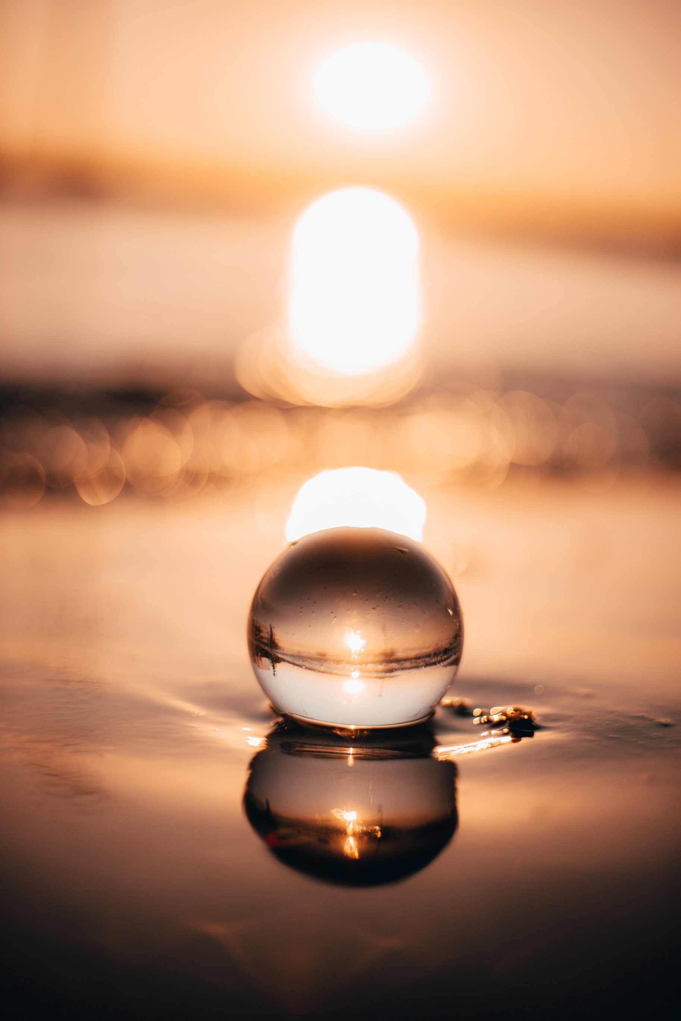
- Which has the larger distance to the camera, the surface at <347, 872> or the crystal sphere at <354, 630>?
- the crystal sphere at <354, 630>
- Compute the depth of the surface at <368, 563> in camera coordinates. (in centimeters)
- 43.1 cm
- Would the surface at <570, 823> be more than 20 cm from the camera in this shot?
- yes
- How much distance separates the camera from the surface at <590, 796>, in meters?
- 0.381 m
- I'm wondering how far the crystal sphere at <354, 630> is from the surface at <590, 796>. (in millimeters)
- 101 mm
